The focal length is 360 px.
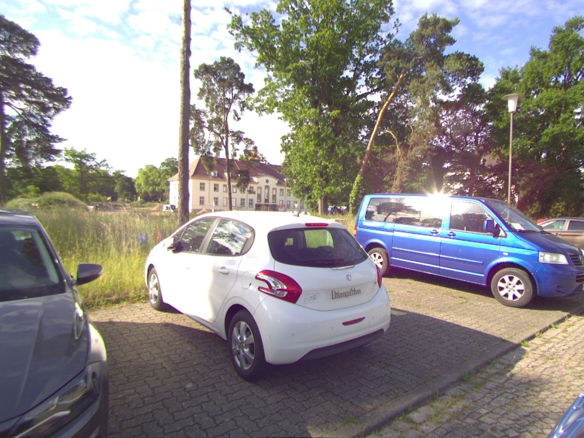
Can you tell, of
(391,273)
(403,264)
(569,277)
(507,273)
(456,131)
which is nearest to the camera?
(569,277)

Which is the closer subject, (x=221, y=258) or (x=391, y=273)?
(x=221, y=258)

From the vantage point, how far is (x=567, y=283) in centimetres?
584

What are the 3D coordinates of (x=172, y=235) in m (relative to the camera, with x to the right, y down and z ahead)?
(-1.65, 0.23, 5.06)

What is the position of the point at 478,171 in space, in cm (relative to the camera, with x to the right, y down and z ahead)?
(2341, -572, 4483)

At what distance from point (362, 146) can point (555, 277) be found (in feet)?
108

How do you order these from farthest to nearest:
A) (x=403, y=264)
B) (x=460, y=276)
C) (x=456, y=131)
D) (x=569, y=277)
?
(x=456, y=131) → (x=403, y=264) → (x=460, y=276) → (x=569, y=277)

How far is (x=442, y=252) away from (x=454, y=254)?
26cm

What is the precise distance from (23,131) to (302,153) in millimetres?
29542

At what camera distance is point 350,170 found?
3922 cm

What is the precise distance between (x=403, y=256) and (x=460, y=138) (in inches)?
1650

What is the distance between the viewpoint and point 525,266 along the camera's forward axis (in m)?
6.49

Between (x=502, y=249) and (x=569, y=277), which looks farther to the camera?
(x=502, y=249)

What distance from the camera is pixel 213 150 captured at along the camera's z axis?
5138 centimetres

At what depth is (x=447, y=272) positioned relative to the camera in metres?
7.26

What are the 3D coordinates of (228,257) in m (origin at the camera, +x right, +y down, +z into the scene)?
(-0.64, 0.37, 3.70)

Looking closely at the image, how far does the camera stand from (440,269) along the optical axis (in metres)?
7.40

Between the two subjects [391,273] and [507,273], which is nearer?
[507,273]

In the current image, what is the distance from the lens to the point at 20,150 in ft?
125

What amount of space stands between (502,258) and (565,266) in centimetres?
93

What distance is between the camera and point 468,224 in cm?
797

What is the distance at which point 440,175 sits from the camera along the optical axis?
43642 mm

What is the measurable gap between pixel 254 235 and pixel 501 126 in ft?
192
